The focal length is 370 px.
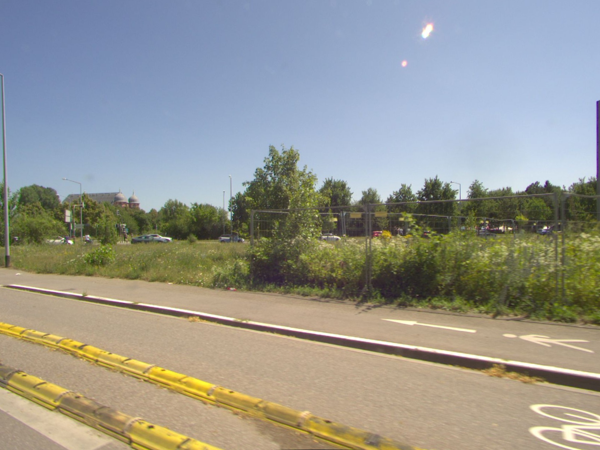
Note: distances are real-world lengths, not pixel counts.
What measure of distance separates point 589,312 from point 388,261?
12.0 feet

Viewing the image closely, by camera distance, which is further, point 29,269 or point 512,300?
point 29,269

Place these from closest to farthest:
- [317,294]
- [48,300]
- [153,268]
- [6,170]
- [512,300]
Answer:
[512,300] < [317,294] < [48,300] < [153,268] < [6,170]

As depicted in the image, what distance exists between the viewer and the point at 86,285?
10.8 metres

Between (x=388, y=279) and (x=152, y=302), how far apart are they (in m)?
5.09

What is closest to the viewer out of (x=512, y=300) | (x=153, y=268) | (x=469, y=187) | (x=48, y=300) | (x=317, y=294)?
(x=512, y=300)

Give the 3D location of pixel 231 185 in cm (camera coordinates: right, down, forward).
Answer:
(-1013, -563, 5560)

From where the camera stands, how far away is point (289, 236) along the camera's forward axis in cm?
985

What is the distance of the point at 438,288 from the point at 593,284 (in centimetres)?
248

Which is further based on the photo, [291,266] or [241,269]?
[241,269]

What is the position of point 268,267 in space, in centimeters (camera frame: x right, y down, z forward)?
(-83, 110, 994)

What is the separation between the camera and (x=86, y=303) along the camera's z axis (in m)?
8.43

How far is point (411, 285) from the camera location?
736 centimetres

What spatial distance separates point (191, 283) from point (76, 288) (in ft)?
10.0

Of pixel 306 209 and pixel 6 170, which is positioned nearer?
pixel 306 209

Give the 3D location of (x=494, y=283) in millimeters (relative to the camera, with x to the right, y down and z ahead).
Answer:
(3609, 1031, 6632)

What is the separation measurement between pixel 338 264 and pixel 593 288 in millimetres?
4867

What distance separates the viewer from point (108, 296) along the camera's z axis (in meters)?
8.89

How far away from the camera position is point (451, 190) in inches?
2396

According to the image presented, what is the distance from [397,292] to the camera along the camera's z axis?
7418 millimetres

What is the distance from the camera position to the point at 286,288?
8722 mm

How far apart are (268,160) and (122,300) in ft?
35.9

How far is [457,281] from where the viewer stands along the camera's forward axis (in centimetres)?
710
